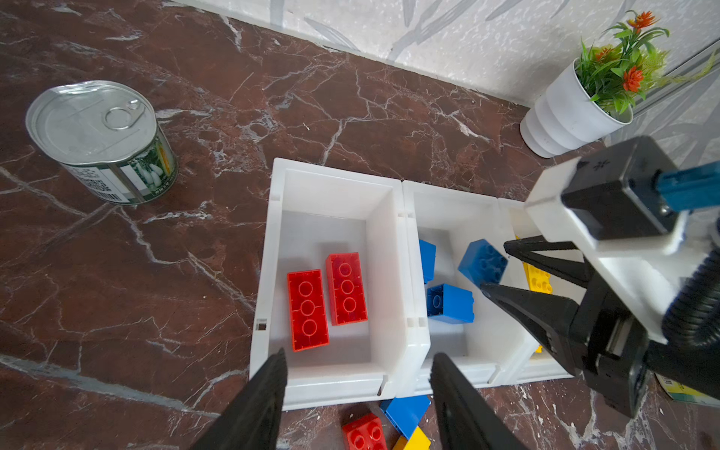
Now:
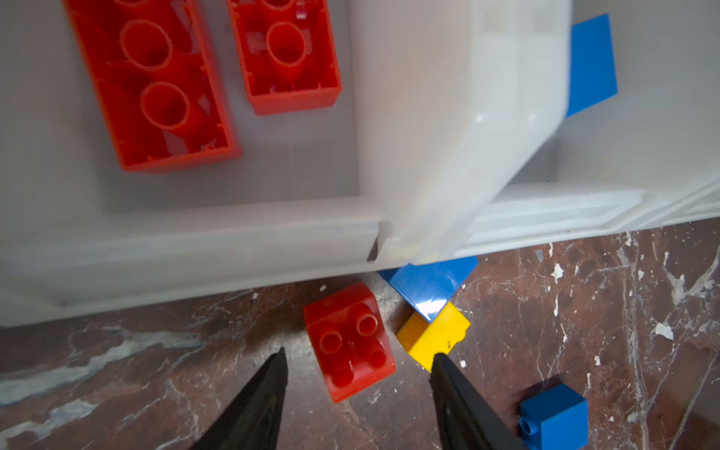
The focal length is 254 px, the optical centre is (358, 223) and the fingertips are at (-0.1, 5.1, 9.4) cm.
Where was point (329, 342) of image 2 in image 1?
[358, 443]
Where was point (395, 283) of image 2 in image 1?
[388, 413]
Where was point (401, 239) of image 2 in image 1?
[391, 383]
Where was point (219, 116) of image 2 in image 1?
[326, 331]
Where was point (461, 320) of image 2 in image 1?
[425, 439]
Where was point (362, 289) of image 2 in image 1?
[373, 416]
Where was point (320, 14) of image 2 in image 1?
[360, 294]
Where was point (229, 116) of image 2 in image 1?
[329, 330]
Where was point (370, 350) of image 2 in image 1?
[378, 448]
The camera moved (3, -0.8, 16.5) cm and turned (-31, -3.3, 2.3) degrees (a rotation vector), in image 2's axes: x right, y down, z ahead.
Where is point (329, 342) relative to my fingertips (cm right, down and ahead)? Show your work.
Same point in image 1: (358, 443)
Lens distortion: small, but non-square pixels can throw off triangulation
Depth ≈ 10.5 cm
Right of the camera ≈ -1.2 cm
Down from the camera ≈ 4.6 cm
Offset = (right, down, depth) - fingertips = (-1.2, 4.6, 10.5) - (-0.1, 5.1, 9.4) = (-1.1, -0.5, 1.1) cm
Would the fingertips close on that exact spot? maybe
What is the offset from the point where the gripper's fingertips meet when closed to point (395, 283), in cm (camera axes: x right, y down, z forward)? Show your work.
Same point in image 1: (388, 413)
Lens distortion: small, but non-square pixels can throw off triangulation
Depth ≈ 11.6 cm
Right of the camera ≈ 1.7 cm
Down from the camera ≈ 2.5 cm
Offset = (right, down, depth) - fingertips = (1.7, 2.5, 11.6) - (-0.1, 5.1, 9.4) = (1.8, -2.6, 2.2) cm
Would the fingertips close on that exact spot? no
